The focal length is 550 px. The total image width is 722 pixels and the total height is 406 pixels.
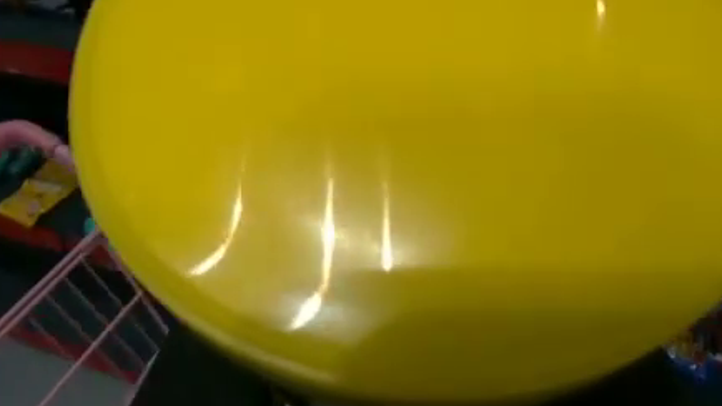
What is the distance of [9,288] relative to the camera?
1386 millimetres

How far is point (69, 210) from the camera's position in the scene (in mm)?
1040

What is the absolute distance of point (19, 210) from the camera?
1.042 meters

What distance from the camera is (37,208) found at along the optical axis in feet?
3.421

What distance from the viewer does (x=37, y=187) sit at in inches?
42.31

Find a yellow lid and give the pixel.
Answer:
(431, 127)
